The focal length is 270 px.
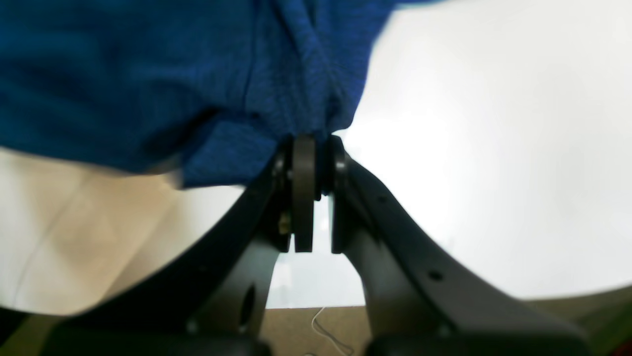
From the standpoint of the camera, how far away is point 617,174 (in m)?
0.191

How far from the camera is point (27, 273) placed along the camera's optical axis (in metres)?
0.218

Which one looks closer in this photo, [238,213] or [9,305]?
[238,213]

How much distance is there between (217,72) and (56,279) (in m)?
0.225

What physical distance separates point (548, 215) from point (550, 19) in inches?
5.26

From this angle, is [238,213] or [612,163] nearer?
[238,213]

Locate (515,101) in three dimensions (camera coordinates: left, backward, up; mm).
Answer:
(-129, -174, 50)

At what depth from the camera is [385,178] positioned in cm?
19.2

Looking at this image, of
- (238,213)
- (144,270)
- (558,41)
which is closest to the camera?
(238,213)

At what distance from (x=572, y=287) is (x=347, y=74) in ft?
0.841

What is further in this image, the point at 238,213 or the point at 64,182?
the point at 64,182

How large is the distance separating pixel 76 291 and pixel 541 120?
0.377 meters

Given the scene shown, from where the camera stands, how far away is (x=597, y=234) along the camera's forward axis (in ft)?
0.676

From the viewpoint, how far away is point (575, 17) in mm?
159

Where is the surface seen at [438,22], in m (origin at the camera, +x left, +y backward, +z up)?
(-0.072, -0.159, 0.092)

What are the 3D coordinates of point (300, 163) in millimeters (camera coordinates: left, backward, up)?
(5, -93, 5)

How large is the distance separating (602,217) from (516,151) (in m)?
0.094

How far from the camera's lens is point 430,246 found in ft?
0.207

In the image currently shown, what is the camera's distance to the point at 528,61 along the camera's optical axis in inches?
6.56

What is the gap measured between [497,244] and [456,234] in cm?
3.5

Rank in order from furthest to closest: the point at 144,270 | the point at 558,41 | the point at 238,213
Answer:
1. the point at 144,270
2. the point at 558,41
3. the point at 238,213

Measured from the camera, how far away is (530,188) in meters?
0.194

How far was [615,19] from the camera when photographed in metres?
0.158
